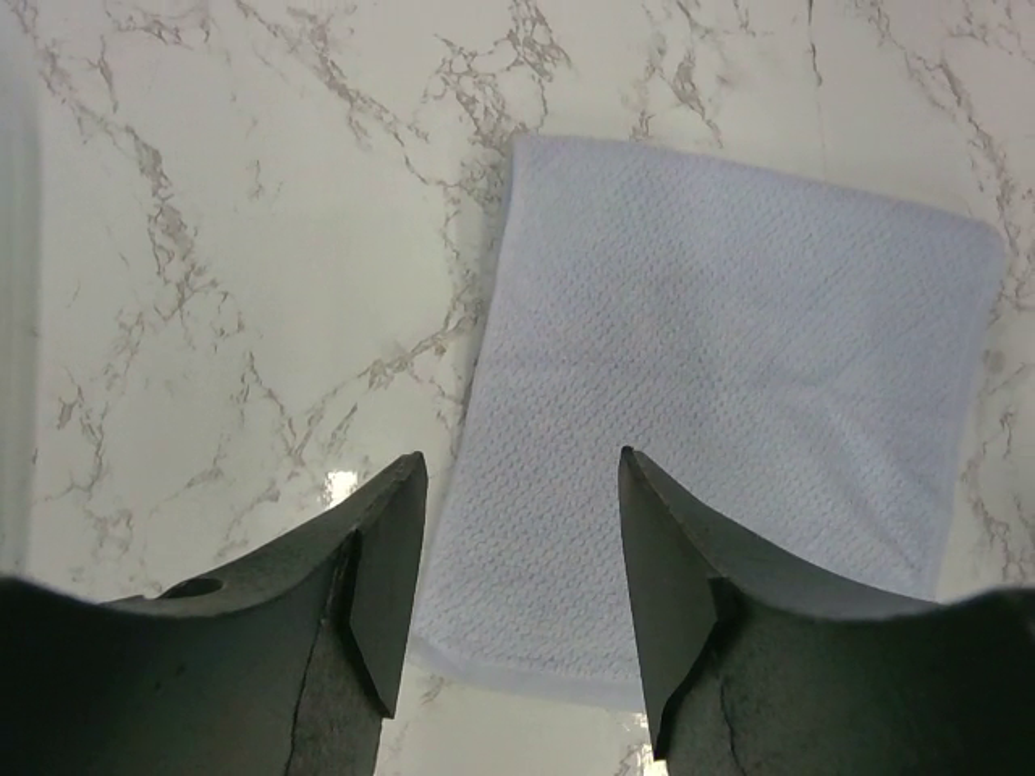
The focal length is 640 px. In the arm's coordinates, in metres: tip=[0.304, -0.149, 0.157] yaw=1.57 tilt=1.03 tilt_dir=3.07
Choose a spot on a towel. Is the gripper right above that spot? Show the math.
Towel: pixel (767, 330)
Going straight down, the gripper lands at: (489, 479)
Gap right in the picture: about 0.136 m
Gap up in the picture: about 0.071 m
Picture right, in the arm's axes = (cos(yaw), sin(yaw)) = (cos(1.57), sin(1.57)) = (0.001, 1.000)
Picture up, in the arm's axes = (-sin(yaw), cos(yaw)) = (-1.000, 0.001)
Move = gap right * picture right + gap up * picture up = 0.136 * (0.001, 1.000) + 0.071 * (-1.000, 0.001) = (-0.071, 0.136) m
Target = tip + move = (0.304, -0.149) + (-0.071, 0.136) = (0.233, -0.013) m
Length of the move = sqrt((-0.071)^2 + 0.136^2) = 0.153 m
Lined up (within 0.02 m)? 0.153 >= 0.02, so no
